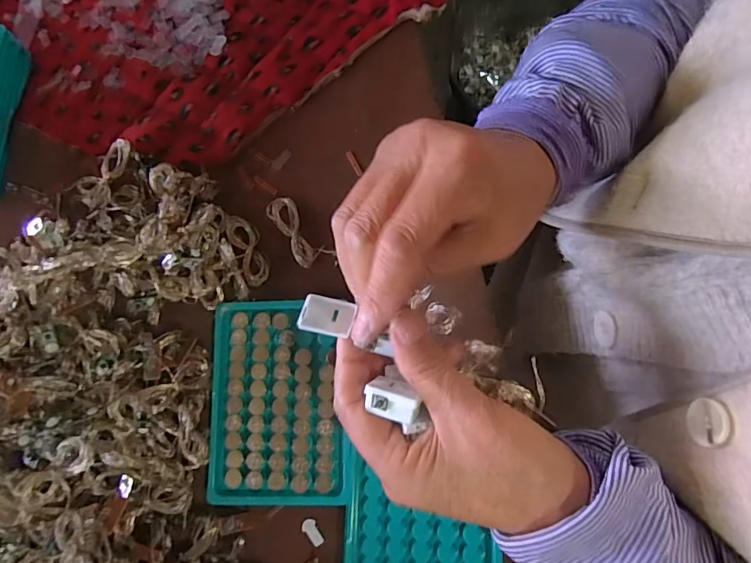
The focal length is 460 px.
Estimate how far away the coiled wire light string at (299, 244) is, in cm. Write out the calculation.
Edges: (270, 202), (316, 259)
Real size ≈ 5.4 cm
Apparent size = √((316 - 270)² + (259 - 202)²) = 73 px
Distance = focal length · real size / apparent size = 460 · 5.4 / 73 = 34.0 cm
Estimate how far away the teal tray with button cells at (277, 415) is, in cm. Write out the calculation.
Edges: (280, 300), (280, 505)
Real size ≈ 13.9 cm
Apparent size = 505 - 300 = 205 px
Distance = focal length · real size / apparent size = 460 · 13.9 / 205 = 31.2 cm
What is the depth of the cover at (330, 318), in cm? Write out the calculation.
Edges: (300, 311), (353, 323)
Real size ≈ 2.8 cm
Apparent size = √((353 - 300)² + (323 - 311)²) = 54 px
Distance = focal length · real size / apparent size = 460 · 2.8 / 54 = 23.9 cm
